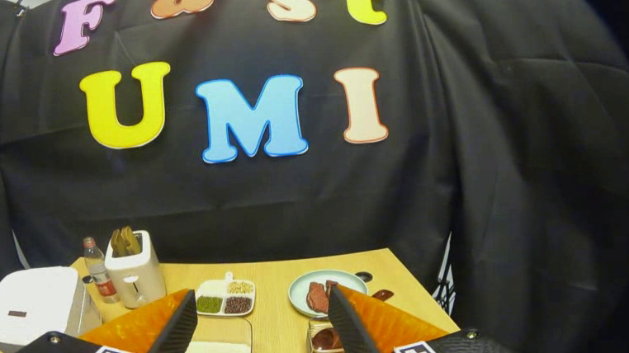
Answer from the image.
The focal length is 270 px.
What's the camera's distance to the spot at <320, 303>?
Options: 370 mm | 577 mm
577 mm
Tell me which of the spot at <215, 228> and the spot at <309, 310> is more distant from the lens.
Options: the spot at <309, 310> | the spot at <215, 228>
the spot at <215, 228>
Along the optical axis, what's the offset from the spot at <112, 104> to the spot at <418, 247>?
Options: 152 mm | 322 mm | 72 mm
322 mm
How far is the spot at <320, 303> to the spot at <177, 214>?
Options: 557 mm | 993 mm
557 mm
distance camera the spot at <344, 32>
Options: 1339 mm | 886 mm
886 mm
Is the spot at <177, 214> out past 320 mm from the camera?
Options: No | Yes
Yes
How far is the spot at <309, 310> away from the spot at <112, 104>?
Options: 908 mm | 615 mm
908 mm
